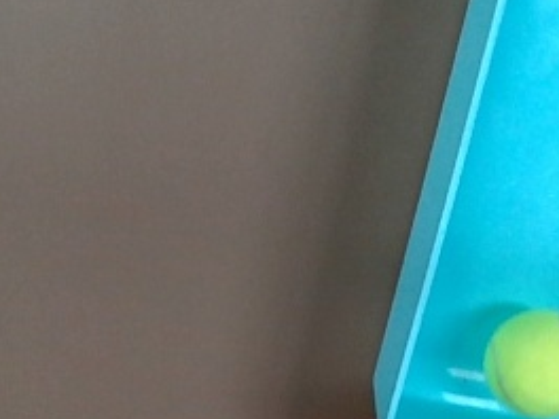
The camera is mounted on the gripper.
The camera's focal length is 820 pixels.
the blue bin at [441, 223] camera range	42.4 cm
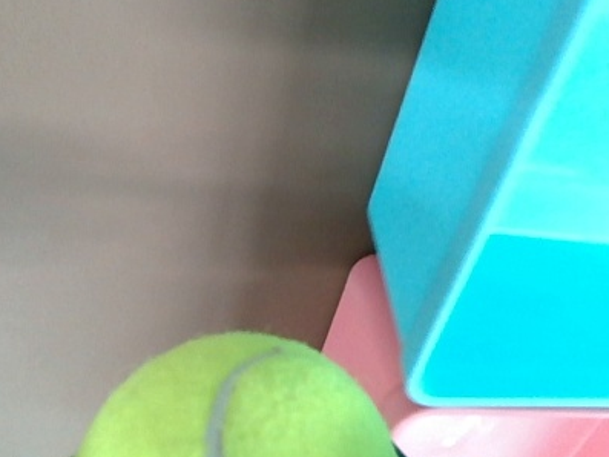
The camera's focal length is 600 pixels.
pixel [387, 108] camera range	24.7 cm
